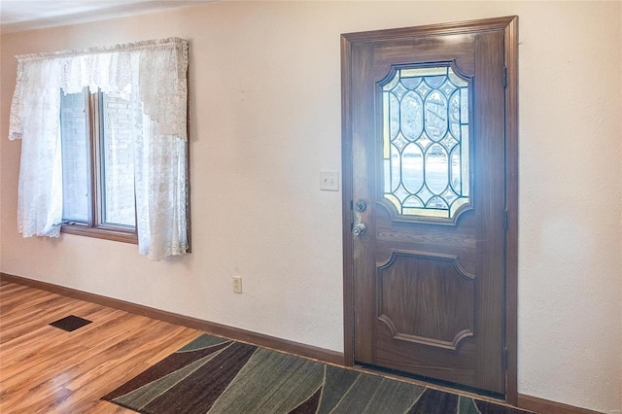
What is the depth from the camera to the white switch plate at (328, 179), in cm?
276.6
